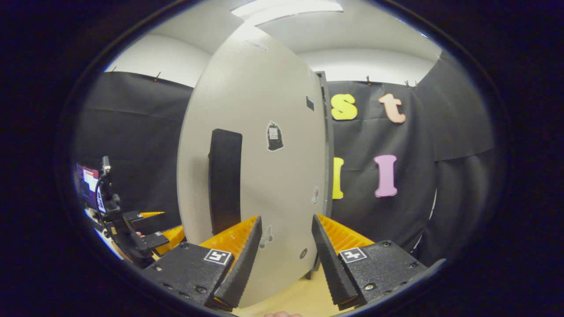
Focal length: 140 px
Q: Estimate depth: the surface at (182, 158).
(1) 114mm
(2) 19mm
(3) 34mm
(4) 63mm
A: 1
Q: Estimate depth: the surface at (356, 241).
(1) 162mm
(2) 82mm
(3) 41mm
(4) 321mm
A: 2
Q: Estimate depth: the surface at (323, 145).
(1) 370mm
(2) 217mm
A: 1
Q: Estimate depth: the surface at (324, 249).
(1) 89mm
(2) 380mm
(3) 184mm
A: 1
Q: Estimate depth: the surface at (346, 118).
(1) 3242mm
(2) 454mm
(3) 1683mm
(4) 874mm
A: 4
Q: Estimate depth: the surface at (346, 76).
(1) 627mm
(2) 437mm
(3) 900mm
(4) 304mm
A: 3
